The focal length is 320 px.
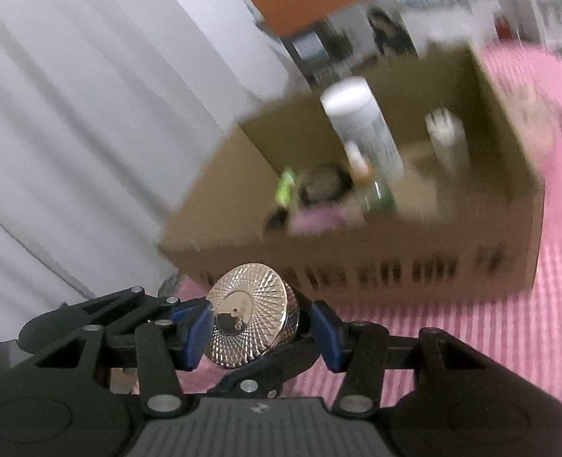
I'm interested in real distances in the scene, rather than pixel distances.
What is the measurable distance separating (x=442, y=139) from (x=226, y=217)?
26.7 centimetres

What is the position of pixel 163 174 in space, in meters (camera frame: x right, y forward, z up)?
(-0.519, 1.339, 0.244)

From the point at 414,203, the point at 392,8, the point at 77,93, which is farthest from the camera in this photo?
the point at 77,93

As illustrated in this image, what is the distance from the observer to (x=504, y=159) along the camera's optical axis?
24.8cm

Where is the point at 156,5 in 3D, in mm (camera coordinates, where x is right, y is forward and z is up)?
(-574, 1168, 1071)

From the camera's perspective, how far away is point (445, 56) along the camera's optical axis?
271mm

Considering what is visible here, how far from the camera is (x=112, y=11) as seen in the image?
1104 mm

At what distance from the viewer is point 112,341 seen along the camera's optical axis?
80 mm

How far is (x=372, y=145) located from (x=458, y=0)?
1559 millimetres

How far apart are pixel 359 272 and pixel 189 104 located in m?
1.478

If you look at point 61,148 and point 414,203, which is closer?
point 414,203

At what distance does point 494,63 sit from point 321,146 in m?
0.337

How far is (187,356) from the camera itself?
0.086 m

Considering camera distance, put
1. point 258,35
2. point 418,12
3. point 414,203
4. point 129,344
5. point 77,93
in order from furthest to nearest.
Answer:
point 258,35
point 418,12
point 77,93
point 414,203
point 129,344

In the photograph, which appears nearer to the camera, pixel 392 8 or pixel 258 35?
pixel 392 8

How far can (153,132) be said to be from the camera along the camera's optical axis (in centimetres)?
130.5

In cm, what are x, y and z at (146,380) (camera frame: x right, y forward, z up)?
(-2.9, 6.0, -3.4)

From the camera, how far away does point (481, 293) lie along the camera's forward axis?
198 millimetres

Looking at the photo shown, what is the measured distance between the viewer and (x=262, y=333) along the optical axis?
12.2 centimetres

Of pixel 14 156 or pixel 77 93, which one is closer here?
pixel 14 156

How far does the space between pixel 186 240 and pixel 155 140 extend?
1.146m

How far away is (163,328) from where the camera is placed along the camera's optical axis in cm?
8.9

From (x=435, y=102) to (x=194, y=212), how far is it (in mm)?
306
